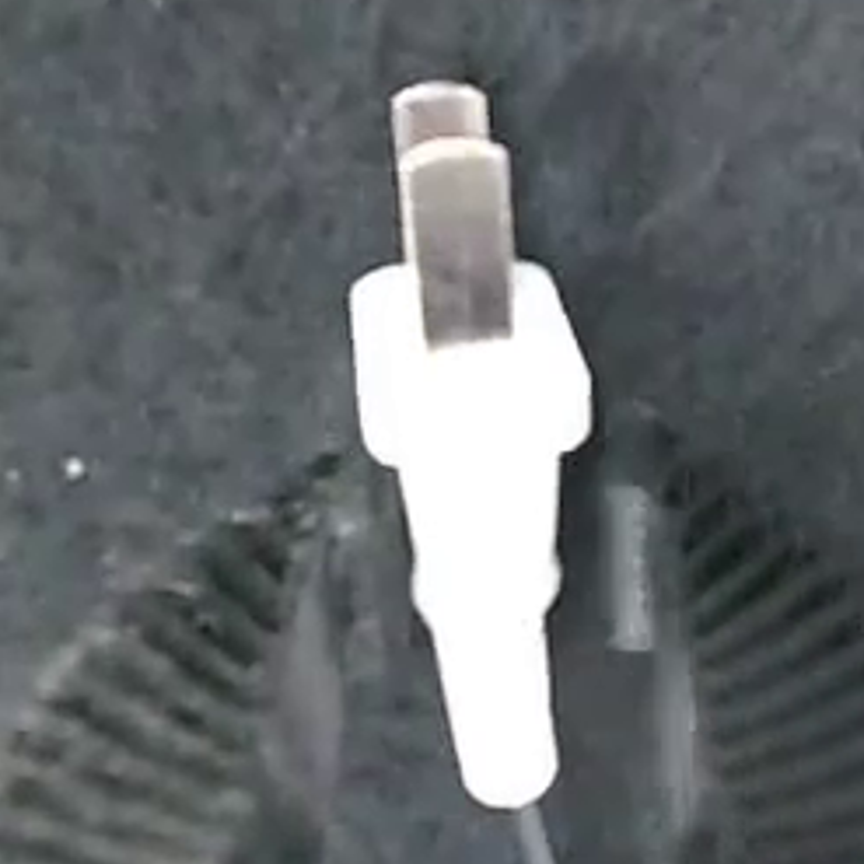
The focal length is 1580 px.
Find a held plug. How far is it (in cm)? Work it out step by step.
Location: (466, 393)
Edges: (393, 469), (591, 410)
Size in the image = √((591 - 393)² + (469 - 410)²) = 207 px
True size ≈ 1.4 cm
Distance = focal length × true size / size in the image = 1580 × 1.4 / 207 = 10.7 cm
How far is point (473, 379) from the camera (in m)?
0.103
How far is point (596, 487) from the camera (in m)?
0.123
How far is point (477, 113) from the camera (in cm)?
10.6
